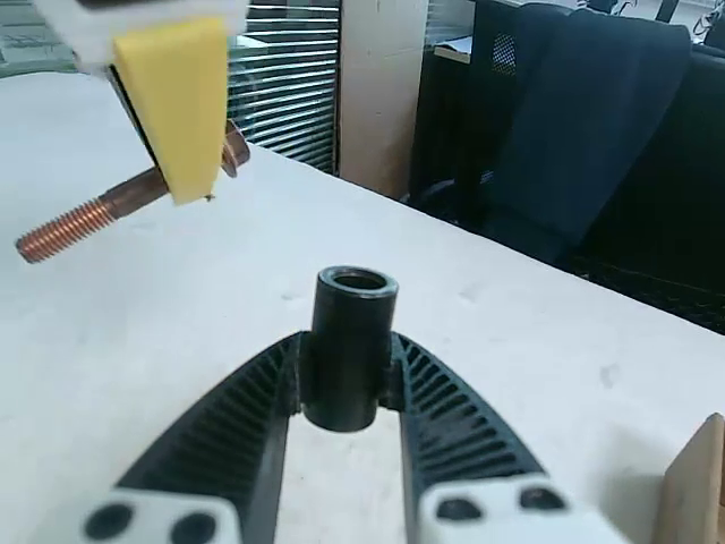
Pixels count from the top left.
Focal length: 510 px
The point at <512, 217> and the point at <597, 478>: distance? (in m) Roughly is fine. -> Looks like 0.31 meters.
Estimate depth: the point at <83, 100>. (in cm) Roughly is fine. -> 63 centimeters from the camera.
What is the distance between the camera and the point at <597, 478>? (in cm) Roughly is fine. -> Approximately 28 centimeters.
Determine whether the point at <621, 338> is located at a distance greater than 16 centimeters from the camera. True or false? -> True
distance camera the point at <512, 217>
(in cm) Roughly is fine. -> It's roughly 53 centimeters from the lens.
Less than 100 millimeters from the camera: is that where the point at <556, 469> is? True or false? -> False
